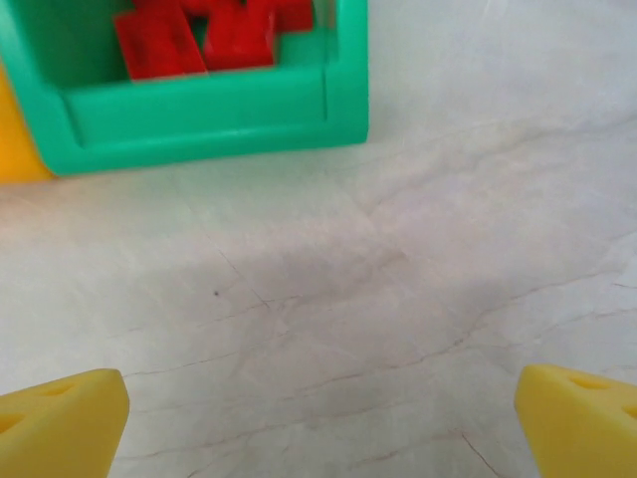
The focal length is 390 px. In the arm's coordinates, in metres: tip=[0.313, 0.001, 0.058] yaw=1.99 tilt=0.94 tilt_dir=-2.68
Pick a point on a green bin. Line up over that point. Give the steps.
Green bin: pixel (200, 119)
Spot straight below the gripper: (327, 403)
Offset right in the picture ≈ -0.043 m
Offset up in the picture ≈ 0.091 m
Picture right, in the arm's axes = (cos(yaw), sin(yaw)) = (cos(1.99), sin(1.99)) = (-0.407, 0.913)
Picture up, in the arm's axes = (-sin(yaw), cos(yaw)) = (-0.913, -0.407)
Move = offset right × picture right + offset up × picture up = -0.043 × (-0.407, 0.913) + 0.091 × (-0.913, -0.407) = (-0.066, -0.076) m
Target = tip + move = (0.313, 0.001) + (-0.066, -0.076) = (0.247, -0.075) m
Distance to move = √((-0.066)² + (-0.076)²) = 0.101 m
Lined up before the move (within 0.02 m)? 0.101 ≥ 0.02, so no
